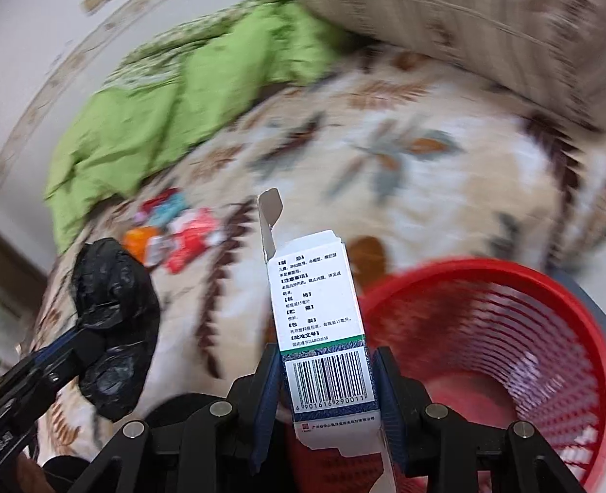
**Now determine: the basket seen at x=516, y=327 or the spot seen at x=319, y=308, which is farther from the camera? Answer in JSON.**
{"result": "basket"}

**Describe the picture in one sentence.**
A black gripper holds an open white and blue carton over a red plastic basket, with a leaf-patterned fabric surface, a green cloth and some colourful packets behind it.

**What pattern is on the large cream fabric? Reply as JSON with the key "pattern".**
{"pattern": "leaves"}

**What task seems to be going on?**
A gripper seems to be moving a small carton to or from a red basket.

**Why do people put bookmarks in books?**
To keep their place

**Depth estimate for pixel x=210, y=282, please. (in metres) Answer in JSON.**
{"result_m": 0.312}

